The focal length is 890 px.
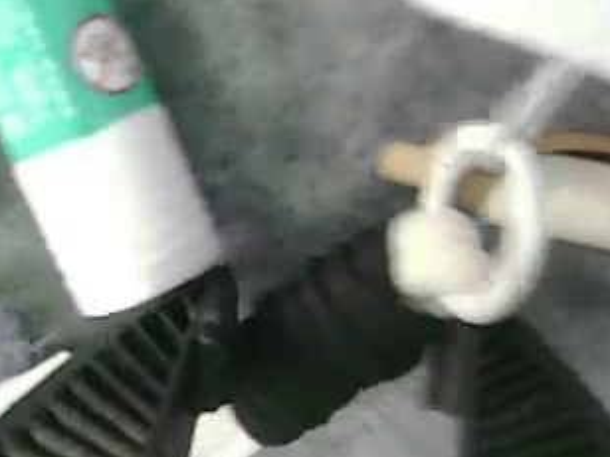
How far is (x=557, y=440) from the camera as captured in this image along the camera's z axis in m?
0.097

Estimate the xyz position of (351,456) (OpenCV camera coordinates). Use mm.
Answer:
(7, 33, 132)

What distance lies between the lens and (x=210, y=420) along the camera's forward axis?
0.132 metres

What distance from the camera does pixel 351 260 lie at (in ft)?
0.362

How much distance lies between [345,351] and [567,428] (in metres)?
0.027

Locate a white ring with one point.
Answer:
(468,224)

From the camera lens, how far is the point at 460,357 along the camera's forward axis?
108mm

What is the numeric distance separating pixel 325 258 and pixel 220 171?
0.070 feet

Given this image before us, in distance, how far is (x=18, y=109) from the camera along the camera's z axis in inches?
4.27

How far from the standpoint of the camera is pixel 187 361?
0.111 m

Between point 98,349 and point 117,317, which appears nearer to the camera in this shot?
point 98,349

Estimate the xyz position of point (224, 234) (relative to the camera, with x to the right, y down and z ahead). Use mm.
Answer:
(-11, 1, 128)

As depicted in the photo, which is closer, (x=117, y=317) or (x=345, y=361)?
(x=345, y=361)

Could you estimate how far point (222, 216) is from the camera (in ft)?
0.419

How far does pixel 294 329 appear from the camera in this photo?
0.113 meters

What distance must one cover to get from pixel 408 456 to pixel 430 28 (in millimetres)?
61
